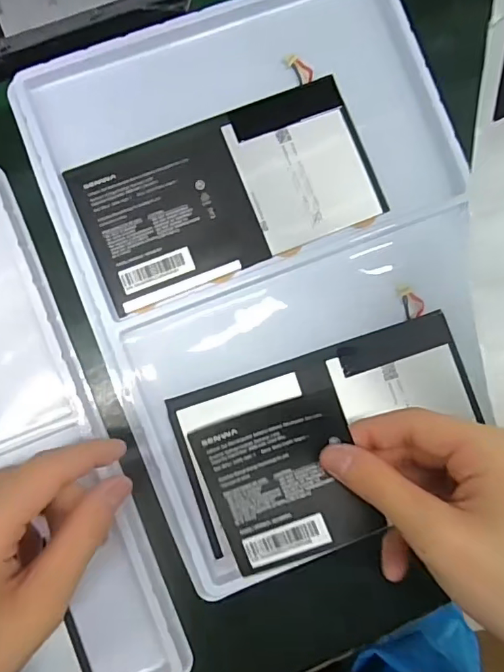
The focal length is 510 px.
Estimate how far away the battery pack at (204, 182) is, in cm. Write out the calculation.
Opposite edges: (89, 245), (360, 141)
True size ≈ 17.3 cm
Apparent size = sqrt((360 - 89)^2 + (245 - 141)^2) = 290 px
Distance = focal length * true size / apparent size = 510 * 17.3 / 290 = 30.4 cm
